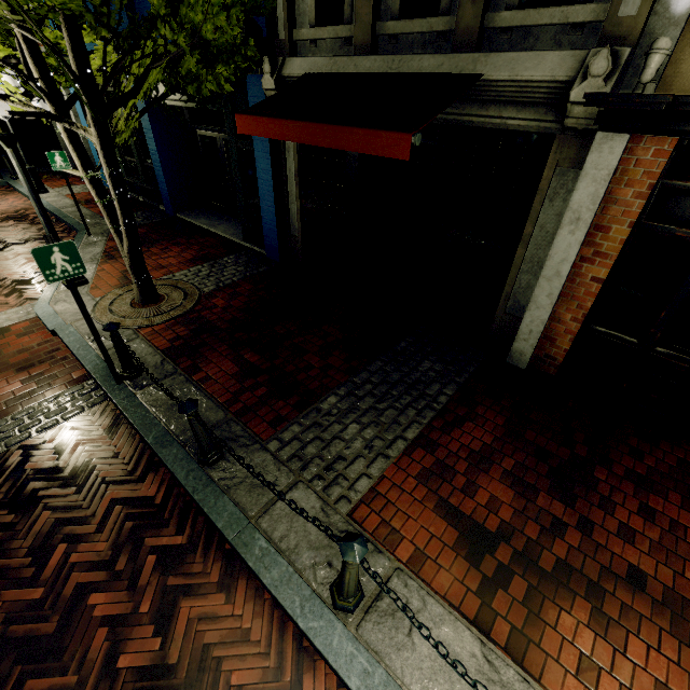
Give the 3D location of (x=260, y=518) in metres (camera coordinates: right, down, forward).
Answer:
(-0.82, 1.67, 3.33)

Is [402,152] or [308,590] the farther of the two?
[402,152]

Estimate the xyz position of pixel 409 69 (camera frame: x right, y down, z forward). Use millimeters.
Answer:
(850, -3649, 4570)

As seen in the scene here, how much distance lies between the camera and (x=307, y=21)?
562 cm

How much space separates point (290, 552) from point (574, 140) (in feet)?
17.4

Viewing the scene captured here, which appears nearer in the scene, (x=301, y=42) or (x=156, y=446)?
(x=156, y=446)

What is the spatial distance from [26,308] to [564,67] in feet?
29.5

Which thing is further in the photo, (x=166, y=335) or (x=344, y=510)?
(x=166, y=335)

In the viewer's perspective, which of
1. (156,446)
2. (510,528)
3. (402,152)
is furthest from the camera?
(156,446)

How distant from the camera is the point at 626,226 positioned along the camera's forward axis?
3895 millimetres

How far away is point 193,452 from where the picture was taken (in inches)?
154

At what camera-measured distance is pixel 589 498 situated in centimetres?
362

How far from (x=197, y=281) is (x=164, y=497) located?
4.80 meters

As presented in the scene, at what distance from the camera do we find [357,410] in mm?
4484

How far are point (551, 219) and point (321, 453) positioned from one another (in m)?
4.15

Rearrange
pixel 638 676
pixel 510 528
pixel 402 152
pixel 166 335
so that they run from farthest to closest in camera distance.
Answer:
1. pixel 166 335
2. pixel 402 152
3. pixel 510 528
4. pixel 638 676

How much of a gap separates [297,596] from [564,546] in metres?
2.49

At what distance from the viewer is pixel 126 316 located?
608 centimetres

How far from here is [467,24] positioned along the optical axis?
4.12 meters

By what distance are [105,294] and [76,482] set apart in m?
4.20

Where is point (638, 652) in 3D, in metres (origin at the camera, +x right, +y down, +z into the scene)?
(2.24, 2.35, 2.63)

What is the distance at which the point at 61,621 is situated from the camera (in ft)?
9.09

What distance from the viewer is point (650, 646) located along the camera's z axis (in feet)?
8.77
